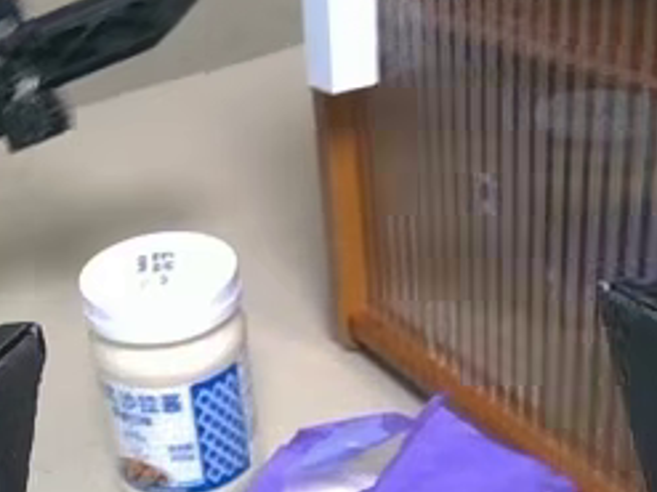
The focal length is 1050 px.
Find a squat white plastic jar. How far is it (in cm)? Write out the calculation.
Pixel: (160, 296)
Opposite edges: (102, 386), (247, 365)
Size in the image = sqrt((247 - 102)**2 + (386 - 365)**2) = 147 px
Actual size ~ 4.9 cm
Distance from the camera = focal length * actual size / size in the image = 1050 * 4.9 / 147 = 35.0 cm
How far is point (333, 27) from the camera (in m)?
0.356
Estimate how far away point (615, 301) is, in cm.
10.7
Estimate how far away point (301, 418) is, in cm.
39.6
